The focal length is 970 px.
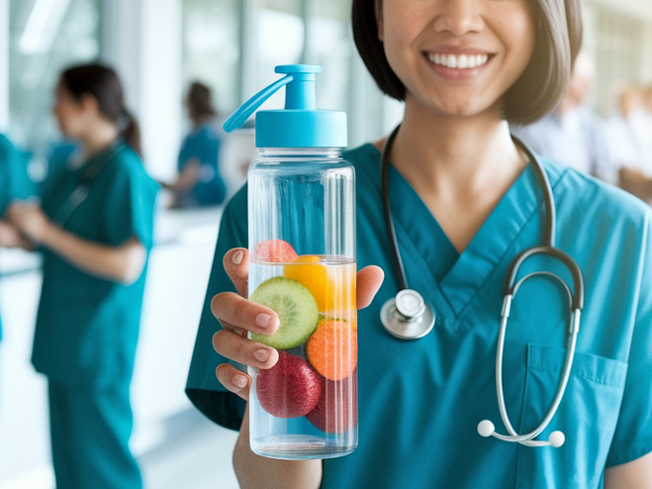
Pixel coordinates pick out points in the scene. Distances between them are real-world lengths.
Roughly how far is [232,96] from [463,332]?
15.4 feet

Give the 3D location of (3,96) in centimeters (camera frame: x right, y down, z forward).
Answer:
(-131, -60, 392)

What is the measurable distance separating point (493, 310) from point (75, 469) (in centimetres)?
186

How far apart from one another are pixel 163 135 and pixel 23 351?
154cm

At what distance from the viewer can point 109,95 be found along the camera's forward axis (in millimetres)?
2627

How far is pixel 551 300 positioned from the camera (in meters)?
0.92

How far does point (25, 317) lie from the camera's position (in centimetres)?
330

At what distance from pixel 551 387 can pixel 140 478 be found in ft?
6.18

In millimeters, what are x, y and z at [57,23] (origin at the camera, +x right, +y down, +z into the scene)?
(-1168, -963, 4192)

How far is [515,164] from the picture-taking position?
39.5 inches

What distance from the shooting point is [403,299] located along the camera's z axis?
895 millimetres

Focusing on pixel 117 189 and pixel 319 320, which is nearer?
pixel 319 320

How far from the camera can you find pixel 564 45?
904 millimetres

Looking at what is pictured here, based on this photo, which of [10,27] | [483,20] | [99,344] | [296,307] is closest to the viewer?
[296,307]

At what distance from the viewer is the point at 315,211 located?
0.84m

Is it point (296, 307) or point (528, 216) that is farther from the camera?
point (528, 216)

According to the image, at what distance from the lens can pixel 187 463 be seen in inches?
149

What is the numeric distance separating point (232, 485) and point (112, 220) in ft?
4.63

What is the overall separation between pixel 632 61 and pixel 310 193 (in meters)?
14.2

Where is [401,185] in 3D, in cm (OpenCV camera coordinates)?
(8, -6, 100)

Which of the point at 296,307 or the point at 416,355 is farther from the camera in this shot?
the point at 416,355

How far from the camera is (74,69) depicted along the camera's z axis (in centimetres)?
264

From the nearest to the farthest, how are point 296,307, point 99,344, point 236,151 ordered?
point 296,307 < point 99,344 < point 236,151
